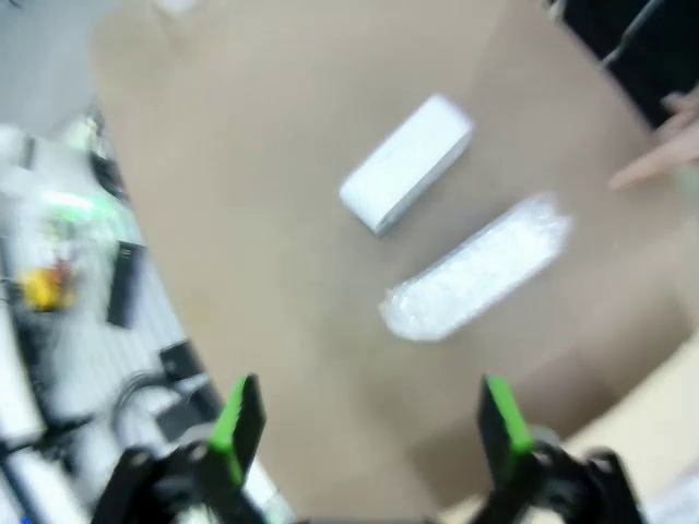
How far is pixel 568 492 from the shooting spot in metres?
0.08

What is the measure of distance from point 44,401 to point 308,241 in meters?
0.73

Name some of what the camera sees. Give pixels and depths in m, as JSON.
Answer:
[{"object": "wrapped clock", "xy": [480, 266], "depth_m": 0.312}, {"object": "unwrapped clock", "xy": [406, 165], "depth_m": 0.335}]

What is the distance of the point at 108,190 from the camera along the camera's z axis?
621mm

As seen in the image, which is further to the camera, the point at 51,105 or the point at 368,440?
the point at 51,105

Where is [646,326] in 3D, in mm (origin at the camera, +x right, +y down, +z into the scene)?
(326, 61, 348)

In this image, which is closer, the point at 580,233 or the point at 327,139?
the point at 580,233

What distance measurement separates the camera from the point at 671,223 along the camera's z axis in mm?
347

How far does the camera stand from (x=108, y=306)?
0.61 m

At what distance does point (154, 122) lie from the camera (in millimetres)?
473

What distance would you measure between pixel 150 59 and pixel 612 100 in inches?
25.03

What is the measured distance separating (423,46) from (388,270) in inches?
10.60

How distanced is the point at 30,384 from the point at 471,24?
1.01m

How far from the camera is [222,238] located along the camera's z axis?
0.44 m

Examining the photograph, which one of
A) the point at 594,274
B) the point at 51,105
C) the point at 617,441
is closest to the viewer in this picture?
the point at 617,441

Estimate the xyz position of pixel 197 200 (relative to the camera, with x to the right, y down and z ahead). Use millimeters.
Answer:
(-184, -86, 449)

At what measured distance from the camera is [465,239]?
390mm

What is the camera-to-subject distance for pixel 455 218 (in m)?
0.39
